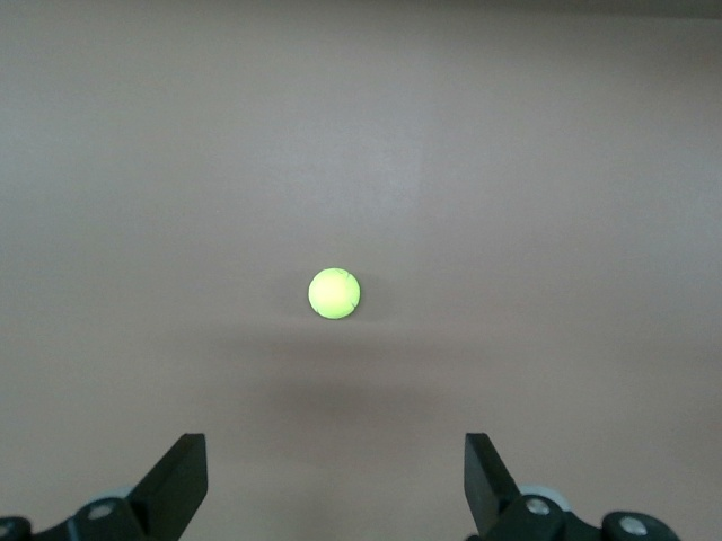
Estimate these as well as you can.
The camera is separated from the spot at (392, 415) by 61.4 cm.
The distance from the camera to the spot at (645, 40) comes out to 57.3 cm.
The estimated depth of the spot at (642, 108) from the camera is 58.0 cm.
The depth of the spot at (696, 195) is 59.0 cm.
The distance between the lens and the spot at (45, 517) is 62.4 cm.
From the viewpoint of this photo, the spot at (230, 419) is 61.4 cm away.
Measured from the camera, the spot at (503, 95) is 57.8 cm away.
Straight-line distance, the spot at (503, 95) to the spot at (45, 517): 87.2 cm.
